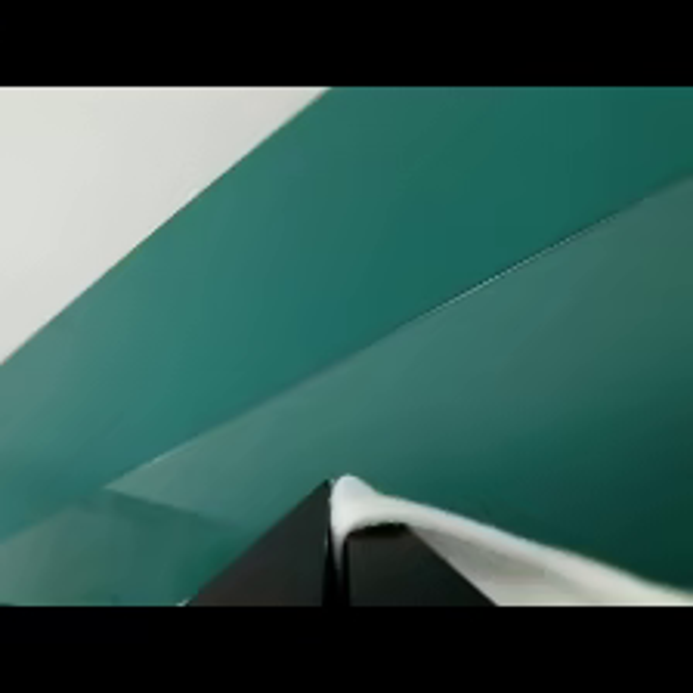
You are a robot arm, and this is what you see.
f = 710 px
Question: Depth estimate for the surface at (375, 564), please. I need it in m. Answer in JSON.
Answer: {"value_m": 0.121}

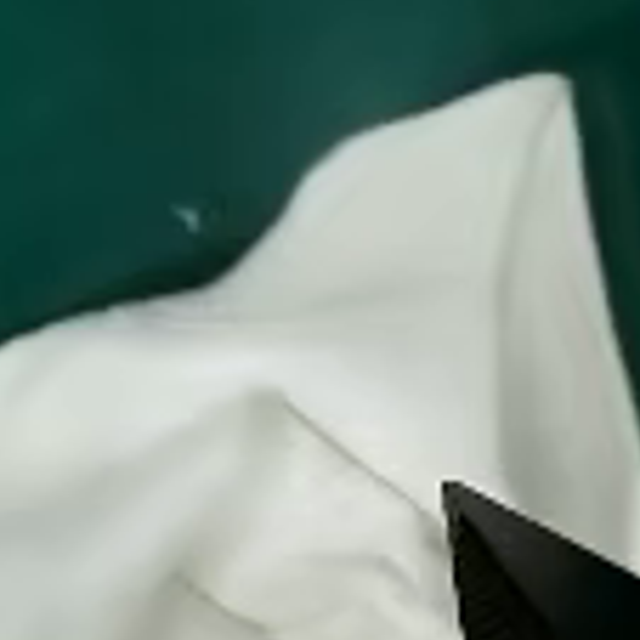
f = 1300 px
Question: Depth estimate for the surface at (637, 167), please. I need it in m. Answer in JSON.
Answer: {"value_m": 0.226}

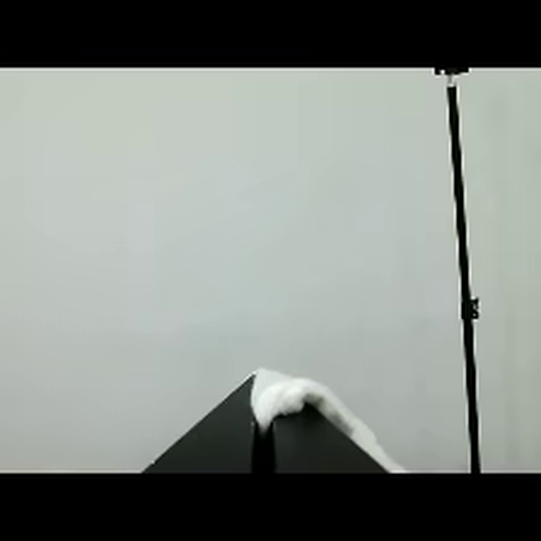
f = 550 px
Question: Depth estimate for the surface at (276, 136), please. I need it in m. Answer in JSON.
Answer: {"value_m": 0.584}

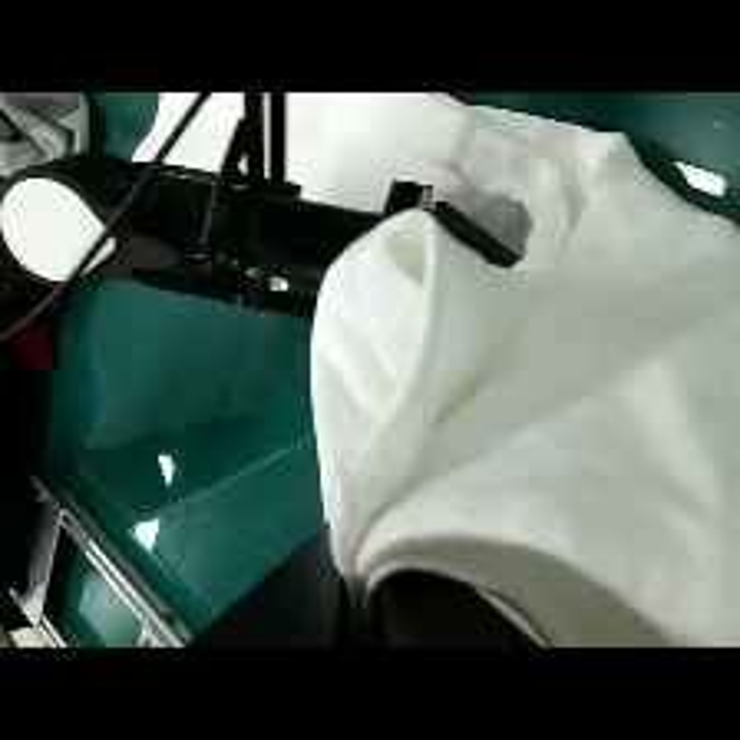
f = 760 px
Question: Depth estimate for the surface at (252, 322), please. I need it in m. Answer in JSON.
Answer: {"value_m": 0.572}

